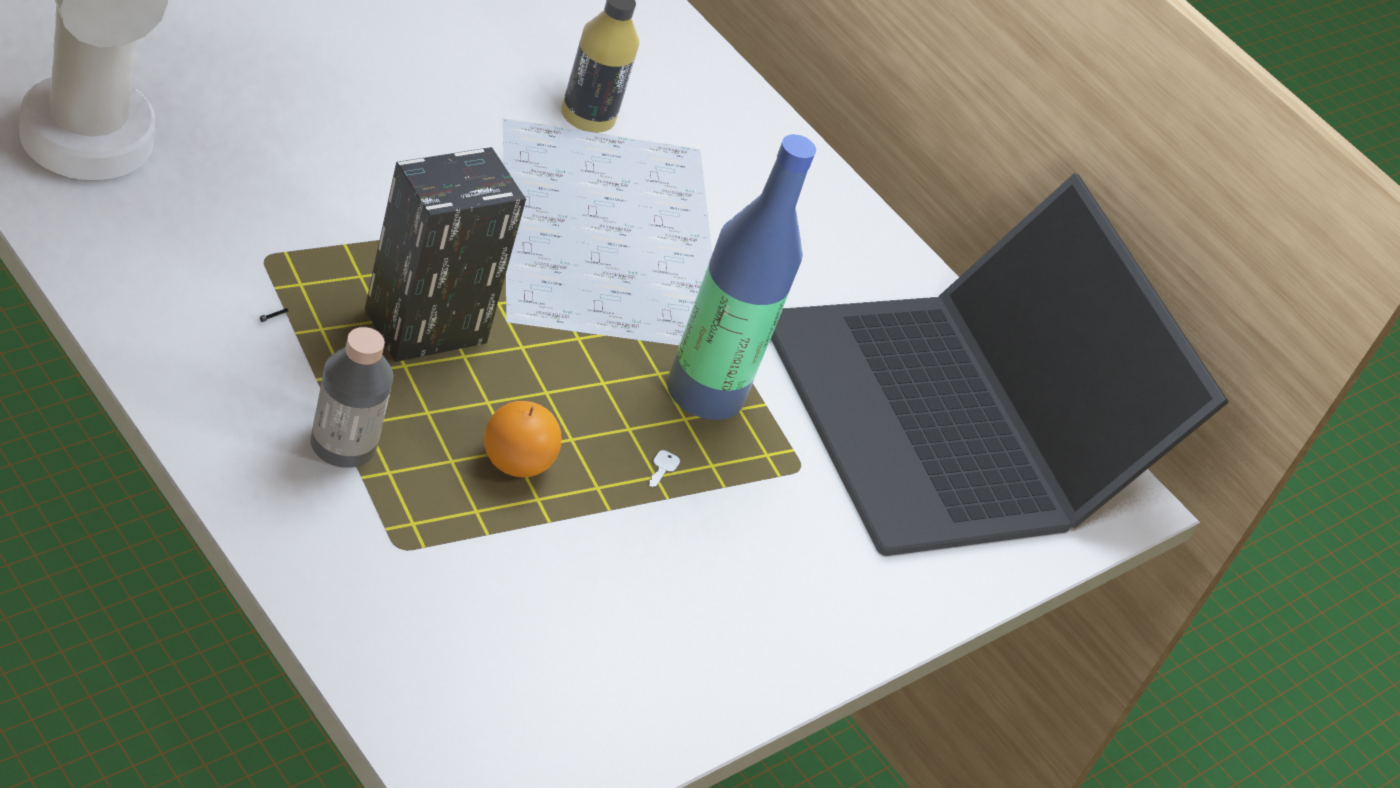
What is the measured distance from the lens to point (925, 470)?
202.1 centimetres

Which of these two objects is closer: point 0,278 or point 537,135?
point 537,135

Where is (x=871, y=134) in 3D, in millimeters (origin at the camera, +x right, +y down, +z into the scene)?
(191, -289, 2429)

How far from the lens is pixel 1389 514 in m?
3.33

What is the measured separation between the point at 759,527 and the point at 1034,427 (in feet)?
1.03

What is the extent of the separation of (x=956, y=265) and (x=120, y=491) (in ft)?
3.59

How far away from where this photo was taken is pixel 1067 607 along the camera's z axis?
2408 millimetres

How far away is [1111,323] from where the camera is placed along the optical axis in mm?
2051

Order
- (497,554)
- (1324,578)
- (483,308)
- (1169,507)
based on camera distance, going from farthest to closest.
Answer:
1. (1324,578)
2. (1169,507)
3. (483,308)
4. (497,554)

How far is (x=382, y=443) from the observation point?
188.4 cm

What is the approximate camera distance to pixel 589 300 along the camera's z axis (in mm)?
2077

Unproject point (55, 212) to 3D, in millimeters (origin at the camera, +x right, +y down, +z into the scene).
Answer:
(-584, -164, 1974)

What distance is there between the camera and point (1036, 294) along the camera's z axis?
2119mm

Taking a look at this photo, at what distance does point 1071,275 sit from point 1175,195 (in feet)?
0.43

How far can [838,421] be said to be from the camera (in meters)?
2.04

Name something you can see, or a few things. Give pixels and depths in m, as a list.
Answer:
- laptop [1001,386]: 2.118 m

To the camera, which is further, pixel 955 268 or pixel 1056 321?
pixel 955 268

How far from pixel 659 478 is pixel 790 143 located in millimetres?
326
